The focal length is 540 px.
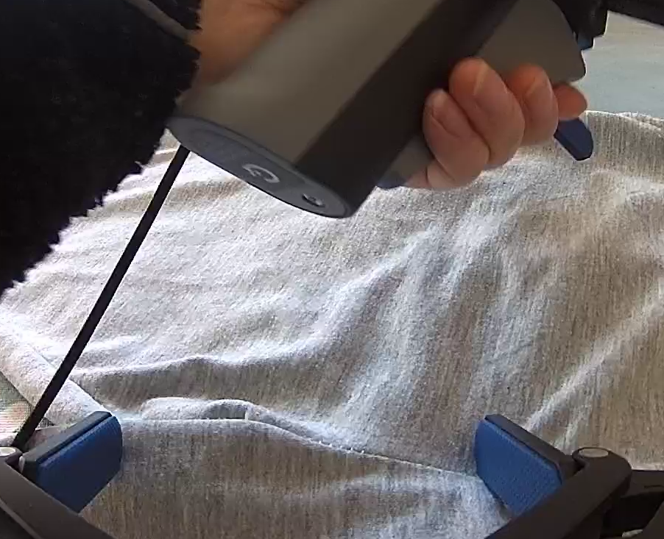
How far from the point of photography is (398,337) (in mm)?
174

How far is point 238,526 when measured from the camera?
0.125 m

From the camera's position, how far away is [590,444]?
0.424 ft

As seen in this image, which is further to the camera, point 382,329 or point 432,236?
point 432,236

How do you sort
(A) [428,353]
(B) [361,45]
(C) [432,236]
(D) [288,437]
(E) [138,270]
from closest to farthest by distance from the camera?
(B) [361,45], (D) [288,437], (A) [428,353], (C) [432,236], (E) [138,270]

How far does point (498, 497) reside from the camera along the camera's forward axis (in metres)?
0.120

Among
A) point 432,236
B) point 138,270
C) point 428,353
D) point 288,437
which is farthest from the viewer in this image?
point 138,270

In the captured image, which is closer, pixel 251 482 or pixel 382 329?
pixel 251 482

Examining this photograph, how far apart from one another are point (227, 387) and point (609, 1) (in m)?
0.173

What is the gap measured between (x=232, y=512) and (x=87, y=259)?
0.591 ft

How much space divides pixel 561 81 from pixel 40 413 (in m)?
0.202

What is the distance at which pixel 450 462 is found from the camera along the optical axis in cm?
13.3

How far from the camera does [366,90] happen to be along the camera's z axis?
0.374 ft

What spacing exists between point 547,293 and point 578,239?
0.034 metres

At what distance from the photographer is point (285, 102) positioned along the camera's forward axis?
4.25 inches

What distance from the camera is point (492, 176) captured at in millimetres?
253

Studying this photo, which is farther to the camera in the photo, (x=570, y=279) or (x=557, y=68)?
(x=570, y=279)

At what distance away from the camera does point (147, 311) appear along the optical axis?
0.723ft

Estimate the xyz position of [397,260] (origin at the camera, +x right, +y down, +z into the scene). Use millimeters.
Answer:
(25, -3, 209)

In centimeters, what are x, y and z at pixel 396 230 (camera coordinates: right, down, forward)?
(2.7, -1.6, 23.0)

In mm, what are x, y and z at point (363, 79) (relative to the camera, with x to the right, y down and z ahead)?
(7, -41, 113)

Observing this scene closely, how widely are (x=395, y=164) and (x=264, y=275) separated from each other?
0.106m

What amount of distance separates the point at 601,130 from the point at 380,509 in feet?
0.758
